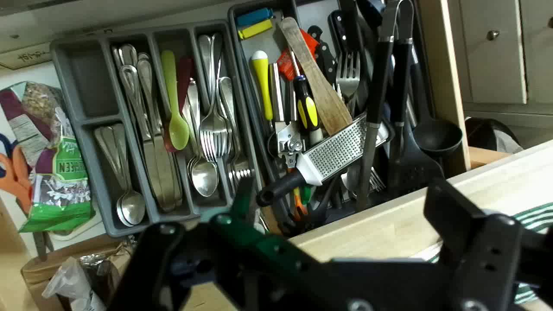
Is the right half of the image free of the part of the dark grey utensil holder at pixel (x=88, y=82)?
Yes
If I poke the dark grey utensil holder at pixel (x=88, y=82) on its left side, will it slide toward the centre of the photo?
Yes
